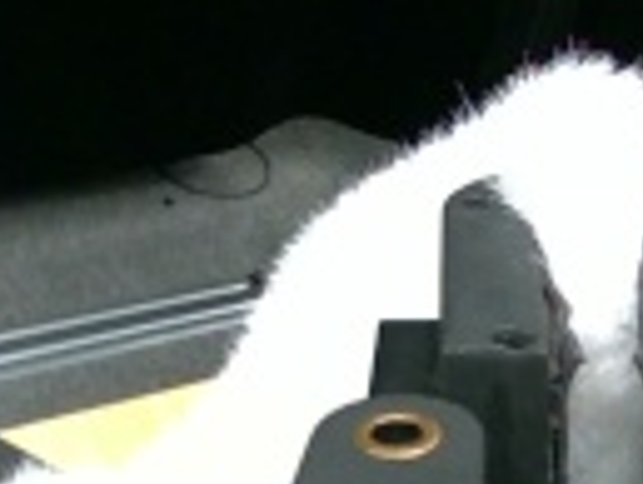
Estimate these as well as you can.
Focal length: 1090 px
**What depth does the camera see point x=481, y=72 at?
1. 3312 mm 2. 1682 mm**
2. 1682 mm

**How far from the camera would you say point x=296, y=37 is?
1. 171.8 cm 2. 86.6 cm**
1. 171.8 cm

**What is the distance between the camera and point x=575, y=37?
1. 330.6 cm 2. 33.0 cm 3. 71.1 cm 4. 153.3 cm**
4. 153.3 cm

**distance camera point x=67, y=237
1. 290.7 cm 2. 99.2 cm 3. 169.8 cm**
3. 169.8 cm

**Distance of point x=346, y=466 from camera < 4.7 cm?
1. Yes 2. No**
2. No

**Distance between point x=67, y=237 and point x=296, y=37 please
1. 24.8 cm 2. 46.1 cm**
2. 46.1 cm

